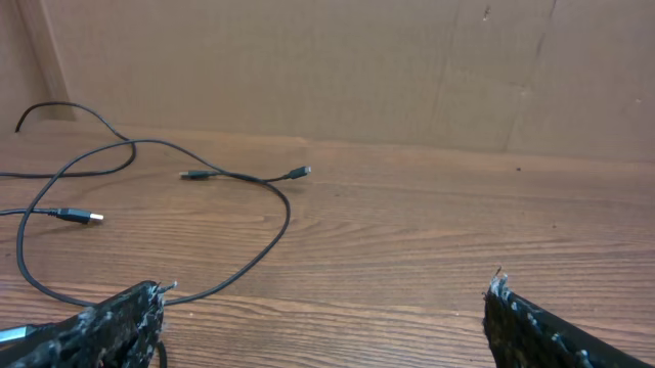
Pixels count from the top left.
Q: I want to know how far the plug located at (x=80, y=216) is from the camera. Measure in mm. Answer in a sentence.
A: I'd estimate 356 mm.
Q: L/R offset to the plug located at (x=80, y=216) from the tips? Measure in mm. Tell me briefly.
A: Probably 268 mm left.
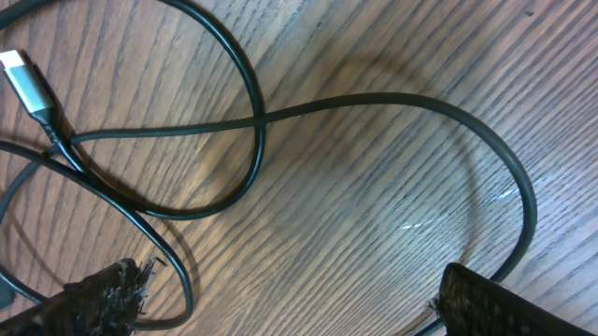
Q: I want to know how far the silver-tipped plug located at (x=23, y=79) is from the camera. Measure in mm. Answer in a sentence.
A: I'd estimate 138 mm.
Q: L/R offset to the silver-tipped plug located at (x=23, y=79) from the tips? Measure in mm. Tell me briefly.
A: Probably 125 mm left.
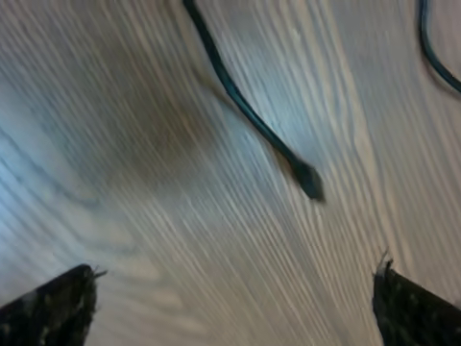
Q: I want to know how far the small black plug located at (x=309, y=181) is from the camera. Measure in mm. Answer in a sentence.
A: I'd estimate 202 mm.
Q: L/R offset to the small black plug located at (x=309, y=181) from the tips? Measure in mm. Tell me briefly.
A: Probably 47 mm right.
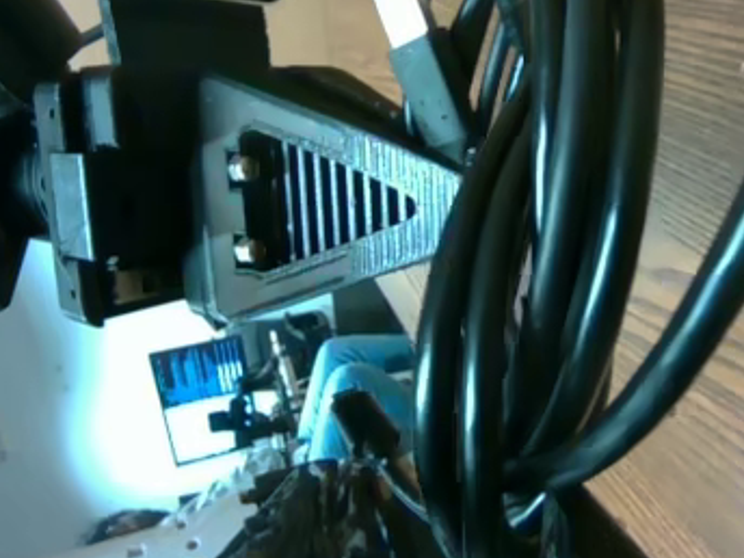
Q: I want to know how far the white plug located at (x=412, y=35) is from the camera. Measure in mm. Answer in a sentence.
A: I'd estimate 155 mm.
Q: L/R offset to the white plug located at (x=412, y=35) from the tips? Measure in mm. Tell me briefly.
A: Probably 8 mm left.
